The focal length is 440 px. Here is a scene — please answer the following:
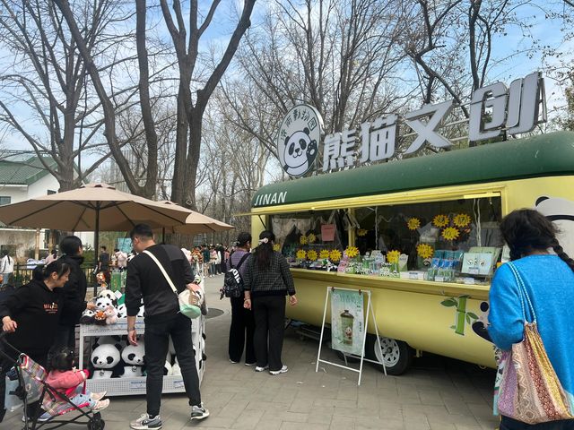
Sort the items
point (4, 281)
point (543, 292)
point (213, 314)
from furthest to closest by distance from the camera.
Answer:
1. point (4, 281)
2. point (213, 314)
3. point (543, 292)

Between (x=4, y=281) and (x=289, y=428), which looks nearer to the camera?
(x=289, y=428)

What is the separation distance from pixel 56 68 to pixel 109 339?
504 inches

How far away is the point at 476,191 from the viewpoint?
172 inches

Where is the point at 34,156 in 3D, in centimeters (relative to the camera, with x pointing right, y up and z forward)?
(-2014, 469, 3497)

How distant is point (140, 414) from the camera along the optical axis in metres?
4.34

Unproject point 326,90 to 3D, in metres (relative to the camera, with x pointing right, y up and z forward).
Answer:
(1.31, 4.09, 14.34)

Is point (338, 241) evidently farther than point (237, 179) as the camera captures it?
No

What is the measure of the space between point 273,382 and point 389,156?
3.51 metres

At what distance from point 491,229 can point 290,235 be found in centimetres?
372

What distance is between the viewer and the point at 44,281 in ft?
13.1

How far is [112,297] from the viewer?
16.8 ft

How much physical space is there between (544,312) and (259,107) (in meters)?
15.8

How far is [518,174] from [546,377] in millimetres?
2526

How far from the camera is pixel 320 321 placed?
646 centimetres

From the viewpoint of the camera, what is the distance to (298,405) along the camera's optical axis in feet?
14.9

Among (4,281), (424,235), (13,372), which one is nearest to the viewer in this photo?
(13,372)

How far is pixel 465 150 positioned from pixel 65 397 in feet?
15.0

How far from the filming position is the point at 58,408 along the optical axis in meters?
3.72

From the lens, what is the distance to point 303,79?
1439cm

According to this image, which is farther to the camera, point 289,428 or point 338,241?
point 338,241

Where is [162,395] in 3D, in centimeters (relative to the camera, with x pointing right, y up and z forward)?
(-136, -198, 481)

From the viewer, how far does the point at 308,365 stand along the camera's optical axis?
6059 mm
